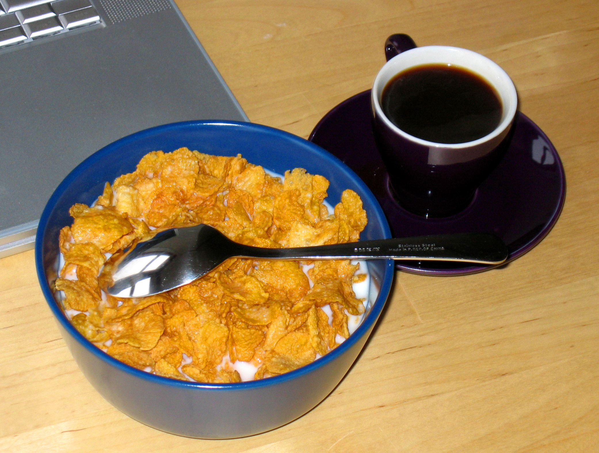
the keyboard key located at 79,18 observed depth - 44.0 centimeters.
measured distance the purple saucer located at 492,203 to the stainless steel spoon located at 215,248 - 13.7 centimeters.
the cereal z distance from camera - 33.6 centimeters.
the stainless steel spoon camera depth - 33.7 centimeters.
